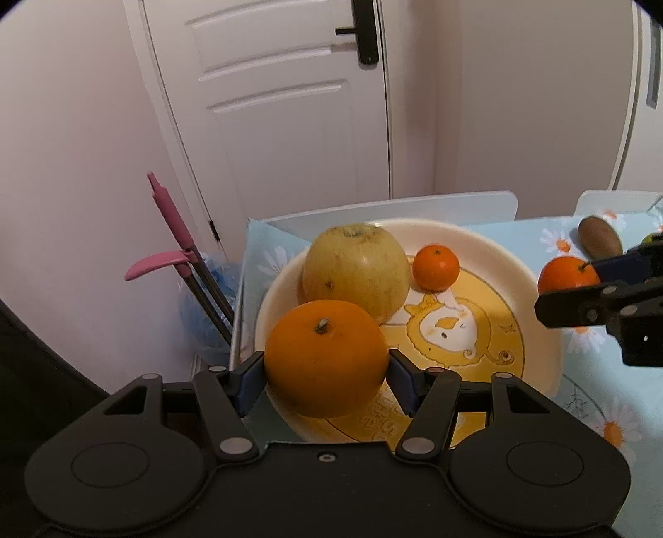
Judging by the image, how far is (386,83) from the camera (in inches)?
35.25

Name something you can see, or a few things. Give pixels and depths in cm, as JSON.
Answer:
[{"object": "bowl", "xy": [511, 303], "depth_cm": 20.8}]

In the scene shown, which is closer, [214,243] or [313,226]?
[313,226]

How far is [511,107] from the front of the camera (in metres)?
0.557

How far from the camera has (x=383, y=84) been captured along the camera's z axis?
897 mm

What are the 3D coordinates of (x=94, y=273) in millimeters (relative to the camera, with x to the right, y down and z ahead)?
(-551, -34, 575)

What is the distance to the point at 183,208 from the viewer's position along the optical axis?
109.8cm

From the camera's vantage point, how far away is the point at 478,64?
1.985 feet

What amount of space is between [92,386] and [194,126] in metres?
0.964

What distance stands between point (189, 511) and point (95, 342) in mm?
721

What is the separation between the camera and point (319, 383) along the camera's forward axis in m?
0.122

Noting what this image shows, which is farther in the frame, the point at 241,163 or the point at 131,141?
the point at 241,163

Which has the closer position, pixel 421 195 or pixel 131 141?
pixel 131 141

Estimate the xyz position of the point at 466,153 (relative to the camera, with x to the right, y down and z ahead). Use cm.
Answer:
(44.4, -43.4, 86.0)

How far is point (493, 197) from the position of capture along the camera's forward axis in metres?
0.270

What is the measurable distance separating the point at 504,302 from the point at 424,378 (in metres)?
0.149

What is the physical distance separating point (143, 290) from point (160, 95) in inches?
26.84

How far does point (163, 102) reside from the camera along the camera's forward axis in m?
0.830
